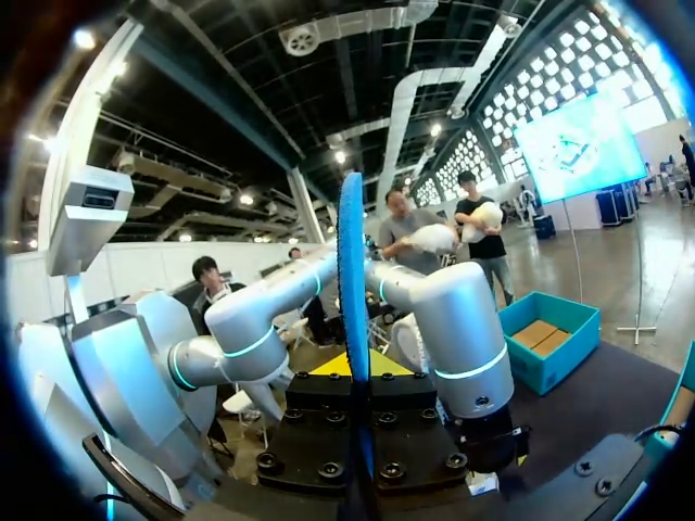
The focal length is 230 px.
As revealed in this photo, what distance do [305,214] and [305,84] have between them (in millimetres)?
3105

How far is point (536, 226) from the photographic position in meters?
4.570

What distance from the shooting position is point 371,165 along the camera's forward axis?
6592 millimetres

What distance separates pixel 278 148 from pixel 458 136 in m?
5.565

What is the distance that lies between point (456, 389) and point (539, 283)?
11.411 feet

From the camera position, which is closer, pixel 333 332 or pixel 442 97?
pixel 333 332

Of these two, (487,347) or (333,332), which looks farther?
(333,332)

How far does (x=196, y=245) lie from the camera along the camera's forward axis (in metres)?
3.163

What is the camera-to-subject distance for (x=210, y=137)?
9.816 feet

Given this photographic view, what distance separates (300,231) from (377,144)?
3.489 m

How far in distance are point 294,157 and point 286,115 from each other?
1375mm

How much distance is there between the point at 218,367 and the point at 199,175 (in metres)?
4.920

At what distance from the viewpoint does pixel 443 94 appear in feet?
14.227

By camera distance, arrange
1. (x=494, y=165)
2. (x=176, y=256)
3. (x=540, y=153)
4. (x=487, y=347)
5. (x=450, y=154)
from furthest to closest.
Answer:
1. (x=450, y=154)
2. (x=494, y=165)
3. (x=176, y=256)
4. (x=540, y=153)
5. (x=487, y=347)

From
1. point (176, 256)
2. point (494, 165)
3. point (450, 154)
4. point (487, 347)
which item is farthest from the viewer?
point (450, 154)

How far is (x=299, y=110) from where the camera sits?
368.0cm

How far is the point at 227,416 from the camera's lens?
2.003 m

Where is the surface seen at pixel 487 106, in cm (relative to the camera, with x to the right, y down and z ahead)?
(374.3, -483.2, 487.2)

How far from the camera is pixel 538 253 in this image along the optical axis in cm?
373.1

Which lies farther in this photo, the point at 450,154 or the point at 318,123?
the point at 450,154

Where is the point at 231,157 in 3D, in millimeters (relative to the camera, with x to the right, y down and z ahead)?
(-2810, -2346, 3922)

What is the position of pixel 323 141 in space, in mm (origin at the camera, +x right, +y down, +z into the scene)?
(-1008, -3188, 5132)

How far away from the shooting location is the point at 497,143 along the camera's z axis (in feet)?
17.330
